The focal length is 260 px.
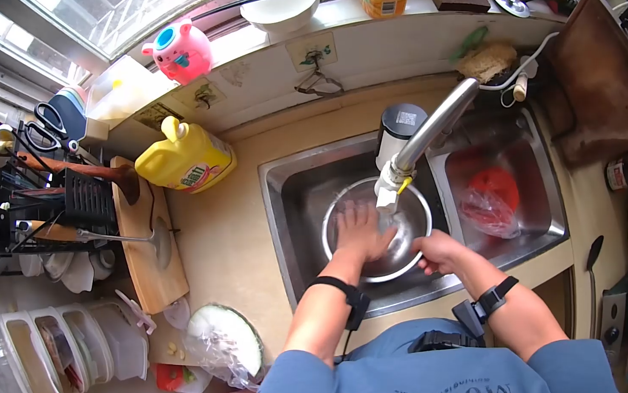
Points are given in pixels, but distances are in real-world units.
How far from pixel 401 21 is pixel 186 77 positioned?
35.5cm

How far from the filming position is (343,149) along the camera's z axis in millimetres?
591

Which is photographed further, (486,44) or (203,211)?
(203,211)

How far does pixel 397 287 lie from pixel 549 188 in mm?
488

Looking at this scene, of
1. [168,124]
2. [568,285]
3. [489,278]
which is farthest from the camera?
[568,285]

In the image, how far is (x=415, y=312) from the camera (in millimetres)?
482

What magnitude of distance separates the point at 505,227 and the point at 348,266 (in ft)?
1.562

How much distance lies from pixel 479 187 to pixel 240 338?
0.705 meters

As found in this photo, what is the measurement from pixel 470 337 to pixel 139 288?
1.877 feet

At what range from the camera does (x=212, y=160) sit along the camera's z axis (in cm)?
51.5

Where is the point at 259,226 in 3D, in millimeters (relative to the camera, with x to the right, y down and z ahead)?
(-122, 68, 580)

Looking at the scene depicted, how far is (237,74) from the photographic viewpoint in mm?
402

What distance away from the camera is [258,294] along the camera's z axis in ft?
1.820

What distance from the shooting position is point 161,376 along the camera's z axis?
66.1 cm

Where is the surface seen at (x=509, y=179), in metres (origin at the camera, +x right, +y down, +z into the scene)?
(0.528, -0.050, 0.567)

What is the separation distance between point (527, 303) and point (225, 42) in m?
0.618

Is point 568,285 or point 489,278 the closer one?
point 489,278

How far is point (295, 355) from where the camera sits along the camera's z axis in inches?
11.11

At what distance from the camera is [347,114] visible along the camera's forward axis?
22.74 inches

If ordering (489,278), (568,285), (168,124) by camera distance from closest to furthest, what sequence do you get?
1. (489,278)
2. (168,124)
3. (568,285)

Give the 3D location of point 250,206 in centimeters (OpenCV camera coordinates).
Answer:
(-14.5, 2.3, 58.8)

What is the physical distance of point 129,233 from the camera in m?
0.412
